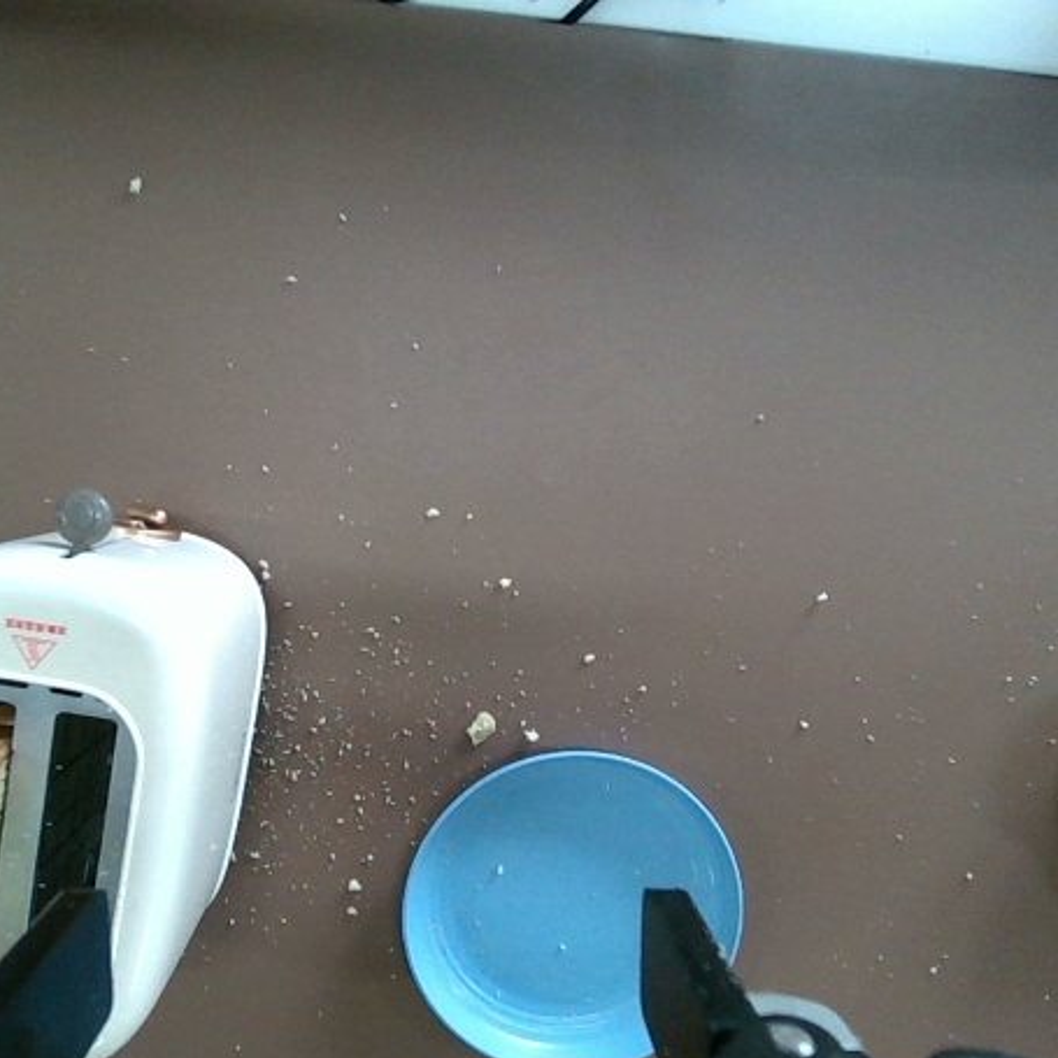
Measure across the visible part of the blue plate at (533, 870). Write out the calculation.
True span ≈ 19.7 cm
Edge pixels: (459, 1036), (676, 782)
Span in the image = sqrt((676 - 459)^2 + (1036 - 782)^2) = 334 px
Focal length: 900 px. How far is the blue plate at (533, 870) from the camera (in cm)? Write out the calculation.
Distance = focal length * true span / span in the image = 900 * 19.7 / 334 = 53.1 cm
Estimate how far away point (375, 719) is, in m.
0.527
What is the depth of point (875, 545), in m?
0.526
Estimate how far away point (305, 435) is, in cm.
50.8
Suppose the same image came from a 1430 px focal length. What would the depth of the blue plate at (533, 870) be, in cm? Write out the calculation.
Distance = focal length * true span / span in the image = 1430 * 19.7 / 334 = 84.3 cm
